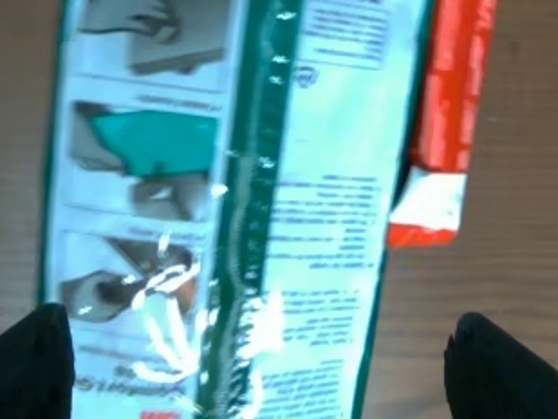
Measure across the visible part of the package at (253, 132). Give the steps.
Physical size: about 13.0 cm
Edge pixels: (55, 117), (402, 144)
Apparent size = sqrt((402 - 55)^2 + (144 - 117)^2) = 348 px
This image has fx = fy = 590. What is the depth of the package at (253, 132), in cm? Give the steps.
Depth = focal length * physical size / apparent size = 590 * 13.0 / 348 = 22.0 cm
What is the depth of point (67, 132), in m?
0.206
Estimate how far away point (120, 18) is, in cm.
20.1
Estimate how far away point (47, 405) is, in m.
0.084
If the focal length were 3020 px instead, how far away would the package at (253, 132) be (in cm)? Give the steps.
Depth = focal length * physical size / apparent size = 3020 * 13.0 / 348 = 112.8 cm
